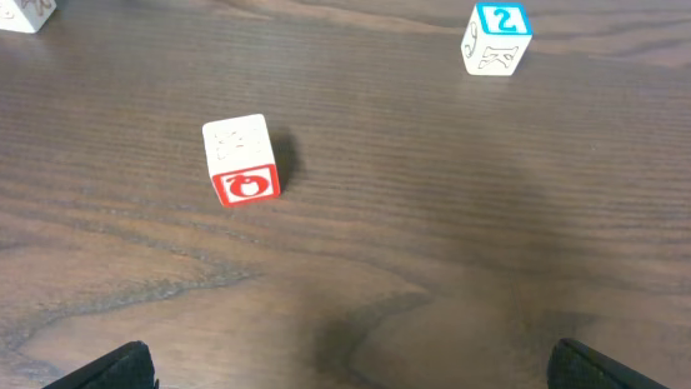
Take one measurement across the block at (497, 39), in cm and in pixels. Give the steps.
True size ≈ 3.9 cm
Edges: (464, 39), (530, 39)
Size in the image = 530 - 464 = 66 px
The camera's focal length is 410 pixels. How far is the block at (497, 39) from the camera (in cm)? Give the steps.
Depth = focal length × true size / size in the image = 410 × 3.9 / 66 = 24.2 cm
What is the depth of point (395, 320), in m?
0.18
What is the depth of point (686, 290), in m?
0.20
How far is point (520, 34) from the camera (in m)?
0.23
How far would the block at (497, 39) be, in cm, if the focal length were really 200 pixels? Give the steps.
Depth = focal length × true size / size in the image = 200 × 3.9 / 66 = 11.8 cm
